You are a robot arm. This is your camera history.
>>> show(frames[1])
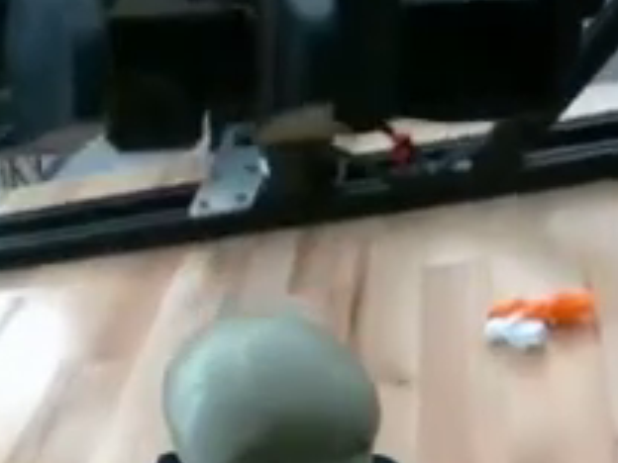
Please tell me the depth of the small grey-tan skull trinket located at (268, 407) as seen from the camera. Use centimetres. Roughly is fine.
9
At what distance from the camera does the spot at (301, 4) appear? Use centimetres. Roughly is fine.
15
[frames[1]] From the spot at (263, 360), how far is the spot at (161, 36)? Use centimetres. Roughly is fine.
13
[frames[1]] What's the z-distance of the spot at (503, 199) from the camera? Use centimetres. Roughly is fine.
69
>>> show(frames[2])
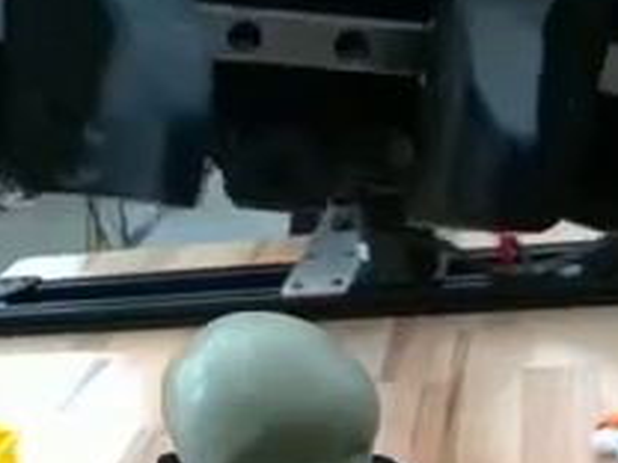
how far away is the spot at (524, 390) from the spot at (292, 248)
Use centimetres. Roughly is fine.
30
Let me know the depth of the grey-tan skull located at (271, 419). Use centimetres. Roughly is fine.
9
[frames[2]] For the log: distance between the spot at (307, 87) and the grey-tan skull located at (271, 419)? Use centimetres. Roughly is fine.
11
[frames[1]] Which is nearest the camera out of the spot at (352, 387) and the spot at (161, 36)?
spot at (352, 387)
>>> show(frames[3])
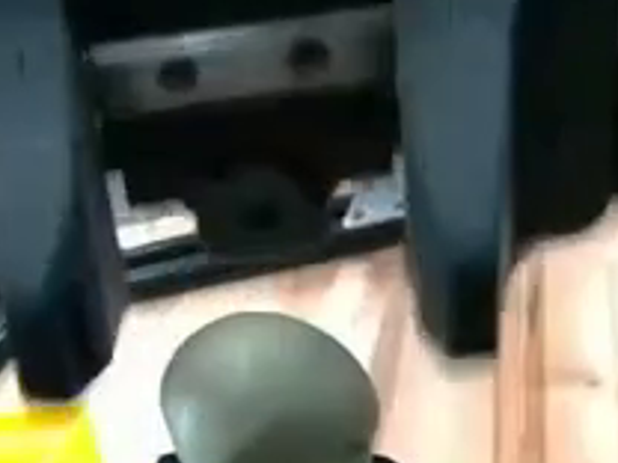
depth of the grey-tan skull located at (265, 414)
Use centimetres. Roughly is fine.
9
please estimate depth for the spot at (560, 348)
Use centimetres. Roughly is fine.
51
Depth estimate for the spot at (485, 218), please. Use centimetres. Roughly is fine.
9
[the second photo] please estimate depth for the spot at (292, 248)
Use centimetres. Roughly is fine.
83
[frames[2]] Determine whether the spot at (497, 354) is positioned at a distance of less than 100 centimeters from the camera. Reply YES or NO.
YES
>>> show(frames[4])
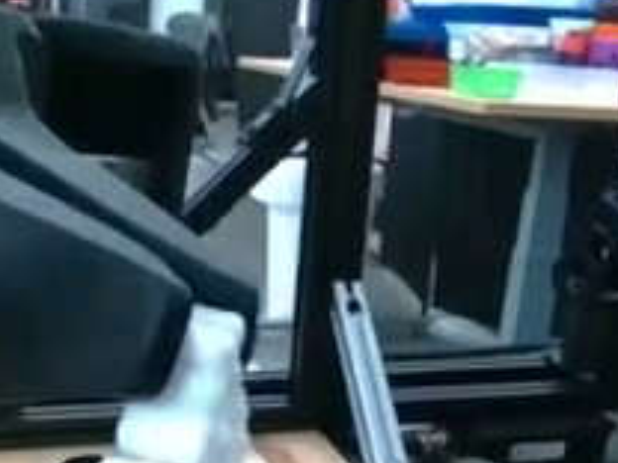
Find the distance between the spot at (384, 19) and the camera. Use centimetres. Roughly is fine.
62
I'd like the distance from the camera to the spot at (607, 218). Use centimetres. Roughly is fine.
76
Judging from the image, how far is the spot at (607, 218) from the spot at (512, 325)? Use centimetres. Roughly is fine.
181
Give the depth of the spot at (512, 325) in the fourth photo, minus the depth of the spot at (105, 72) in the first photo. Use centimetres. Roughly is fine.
240
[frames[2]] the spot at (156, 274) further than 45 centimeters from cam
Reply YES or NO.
YES
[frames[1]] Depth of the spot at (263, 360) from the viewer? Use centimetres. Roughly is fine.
9
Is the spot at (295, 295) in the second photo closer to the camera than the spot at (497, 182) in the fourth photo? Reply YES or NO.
YES
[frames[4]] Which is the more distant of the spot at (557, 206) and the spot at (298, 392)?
spot at (557, 206)
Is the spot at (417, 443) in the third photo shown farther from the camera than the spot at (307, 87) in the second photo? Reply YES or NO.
YES
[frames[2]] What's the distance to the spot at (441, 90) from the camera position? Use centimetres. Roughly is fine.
17
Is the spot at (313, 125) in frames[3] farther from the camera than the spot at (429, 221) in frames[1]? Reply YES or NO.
NO
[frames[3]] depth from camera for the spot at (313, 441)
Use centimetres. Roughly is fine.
9
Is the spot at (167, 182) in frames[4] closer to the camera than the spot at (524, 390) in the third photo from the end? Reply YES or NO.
YES
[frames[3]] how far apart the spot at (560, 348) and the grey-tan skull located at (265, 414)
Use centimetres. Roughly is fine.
45
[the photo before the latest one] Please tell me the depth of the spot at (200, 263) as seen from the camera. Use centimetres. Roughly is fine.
74
